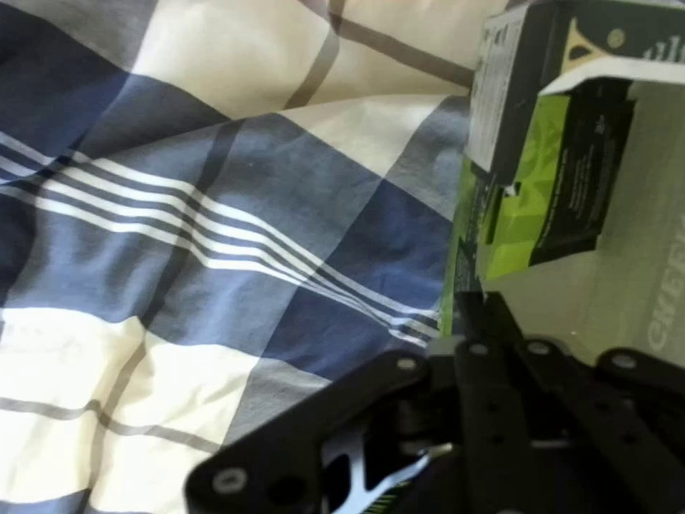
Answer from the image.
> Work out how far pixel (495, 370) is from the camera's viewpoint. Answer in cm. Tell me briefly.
Along the camera's viewing axis, pixel (495, 370) is 11.4 cm out.
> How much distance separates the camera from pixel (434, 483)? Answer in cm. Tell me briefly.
Pixel (434, 483) has a depth from the camera of 8.6 cm.
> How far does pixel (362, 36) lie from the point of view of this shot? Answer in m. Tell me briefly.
Pixel (362, 36) appears at a camera distance of 0.259 m.
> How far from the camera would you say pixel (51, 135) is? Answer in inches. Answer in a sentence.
In this image, the depth of pixel (51, 135) is roughly 10.8 in.
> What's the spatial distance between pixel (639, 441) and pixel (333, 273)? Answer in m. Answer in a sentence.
Measured in 3D, the distance from pixel (639, 441) to pixel (333, 273) is 0.222 m.
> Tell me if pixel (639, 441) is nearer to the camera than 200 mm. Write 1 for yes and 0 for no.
1
